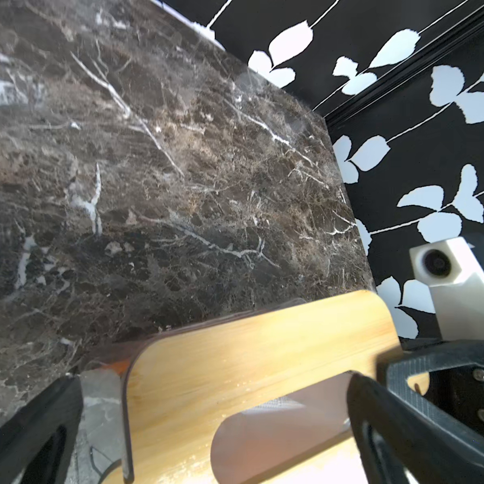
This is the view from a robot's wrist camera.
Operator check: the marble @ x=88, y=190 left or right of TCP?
left
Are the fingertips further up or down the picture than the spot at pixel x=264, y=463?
up
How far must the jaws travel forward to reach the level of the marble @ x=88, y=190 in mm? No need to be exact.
approximately 187 mm
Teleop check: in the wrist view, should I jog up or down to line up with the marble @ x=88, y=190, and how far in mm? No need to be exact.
up by 6 mm
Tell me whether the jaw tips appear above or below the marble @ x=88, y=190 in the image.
below
